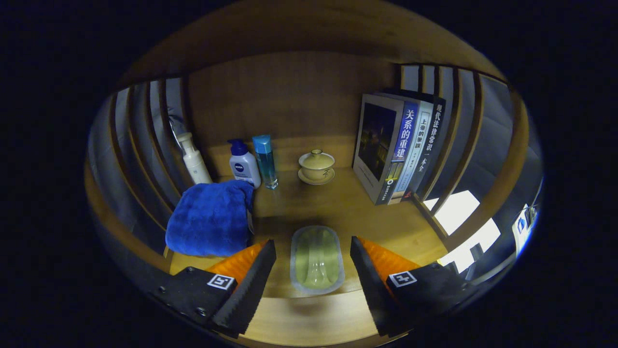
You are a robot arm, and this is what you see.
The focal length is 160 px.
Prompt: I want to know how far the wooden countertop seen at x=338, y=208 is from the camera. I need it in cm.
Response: It's roughly 29.9 centimetres from the lens.

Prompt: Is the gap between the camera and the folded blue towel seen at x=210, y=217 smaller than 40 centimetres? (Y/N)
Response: Y.

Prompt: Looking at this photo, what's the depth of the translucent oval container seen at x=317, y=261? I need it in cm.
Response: The camera is 19.0 centimetres from the translucent oval container seen at x=317, y=261.

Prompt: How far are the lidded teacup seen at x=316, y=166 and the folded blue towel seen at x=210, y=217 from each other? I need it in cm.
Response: My estimate is 24.3 centimetres.

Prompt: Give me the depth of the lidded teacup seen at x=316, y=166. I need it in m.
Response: 0.339 metres, roughly.

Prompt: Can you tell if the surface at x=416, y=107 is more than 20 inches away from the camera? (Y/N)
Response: N.

